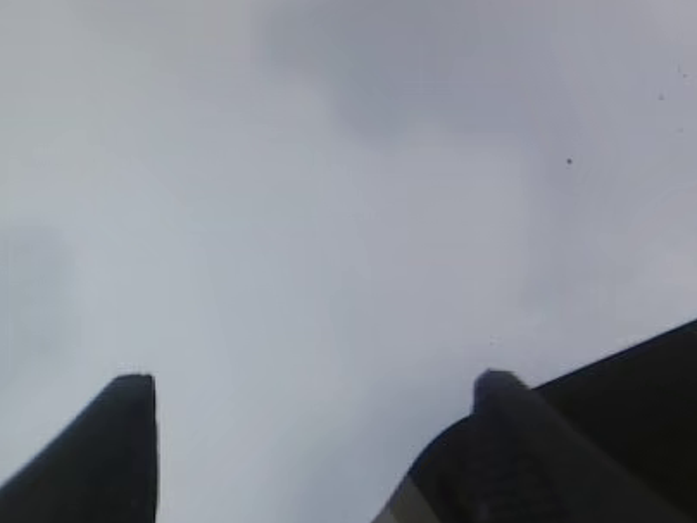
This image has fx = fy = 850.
**The spot at pixel (468, 21) is how far from the spot at pixel (266, 390)?
a) 302 millimetres
b) 607 millimetres
c) 150 millimetres
d) 75 millimetres**
c

**The spot at pixel (150, 80) is how far from the spot at pixel (447, 290)?
a) 14 millimetres
b) 62 millimetres
c) 30 millimetres
d) 129 millimetres**
d

**The spot at pixel (658, 340) is how far from the spot at pixel (226, 503)?
a) 166 millimetres
b) 267 millimetres**
a

